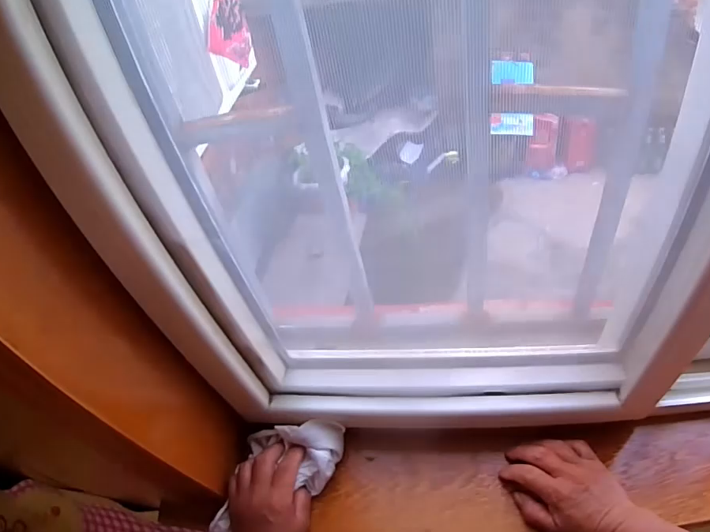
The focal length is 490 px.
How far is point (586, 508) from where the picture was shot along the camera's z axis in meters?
0.374

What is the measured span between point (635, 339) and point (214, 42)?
43.96 inches

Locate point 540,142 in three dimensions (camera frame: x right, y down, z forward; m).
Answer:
(0.961, -0.671, 2.377)

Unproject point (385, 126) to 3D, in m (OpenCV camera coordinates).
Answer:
(0.160, -0.780, 2.630)

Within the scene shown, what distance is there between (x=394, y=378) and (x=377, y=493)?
0.423 feet

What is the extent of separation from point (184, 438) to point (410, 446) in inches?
9.45

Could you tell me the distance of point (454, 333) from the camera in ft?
2.013

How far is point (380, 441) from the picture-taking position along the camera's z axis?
1.664 feet

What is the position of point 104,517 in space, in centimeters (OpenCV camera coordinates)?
(-42.6, 39.7, 64.6)

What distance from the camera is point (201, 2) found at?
101.6 cm

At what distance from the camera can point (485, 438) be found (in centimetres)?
48.5

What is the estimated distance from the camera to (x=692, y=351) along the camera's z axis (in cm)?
32.9

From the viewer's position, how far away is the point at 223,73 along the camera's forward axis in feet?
3.747

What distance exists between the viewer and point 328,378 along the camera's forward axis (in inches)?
19.25

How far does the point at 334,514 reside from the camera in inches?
18.24
